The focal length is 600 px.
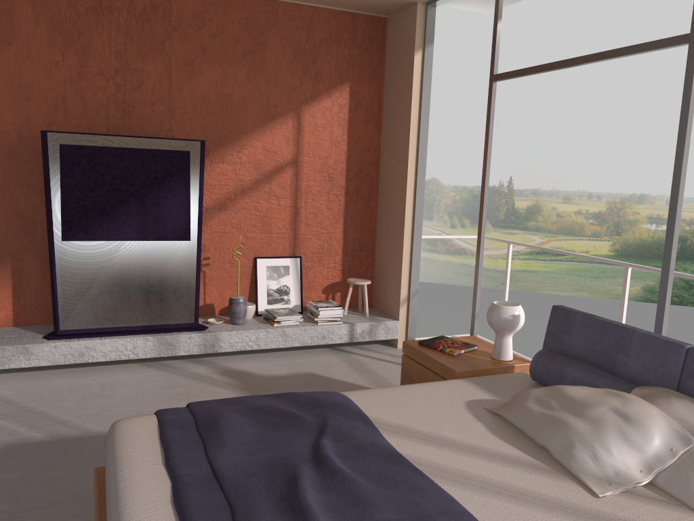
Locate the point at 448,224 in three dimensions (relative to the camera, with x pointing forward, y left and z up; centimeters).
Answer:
(2228, -378, 134)

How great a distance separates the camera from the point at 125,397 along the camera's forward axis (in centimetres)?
425

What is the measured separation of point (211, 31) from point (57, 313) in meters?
2.67

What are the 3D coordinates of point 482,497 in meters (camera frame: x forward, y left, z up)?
(2.04, -0.46, -0.81)

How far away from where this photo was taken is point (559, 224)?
21194mm

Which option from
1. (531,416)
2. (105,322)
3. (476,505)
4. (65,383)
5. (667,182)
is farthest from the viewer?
(667,182)

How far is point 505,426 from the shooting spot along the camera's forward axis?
104 inches

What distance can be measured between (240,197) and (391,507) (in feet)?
13.2

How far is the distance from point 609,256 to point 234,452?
21.0 metres

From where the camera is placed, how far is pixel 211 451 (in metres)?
2.24

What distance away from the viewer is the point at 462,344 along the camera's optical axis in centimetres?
384

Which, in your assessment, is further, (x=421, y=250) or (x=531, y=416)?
(x=421, y=250)

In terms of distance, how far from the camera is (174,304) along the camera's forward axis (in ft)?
16.3

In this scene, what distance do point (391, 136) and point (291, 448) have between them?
4.06 metres

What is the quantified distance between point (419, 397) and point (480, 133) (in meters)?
19.8

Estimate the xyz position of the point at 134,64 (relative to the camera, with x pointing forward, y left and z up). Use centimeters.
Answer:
(501, 177, 163)

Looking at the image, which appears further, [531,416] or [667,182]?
[667,182]

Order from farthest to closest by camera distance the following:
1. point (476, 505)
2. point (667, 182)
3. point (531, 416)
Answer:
1. point (667, 182)
2. point (531, 416)
3. point (476, 505)

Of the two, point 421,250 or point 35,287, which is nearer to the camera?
point 35,287

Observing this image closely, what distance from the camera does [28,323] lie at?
16.4 ft

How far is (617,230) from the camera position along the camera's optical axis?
20.7 metres

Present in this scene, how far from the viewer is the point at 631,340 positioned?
288cm

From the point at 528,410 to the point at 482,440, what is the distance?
0.85ft
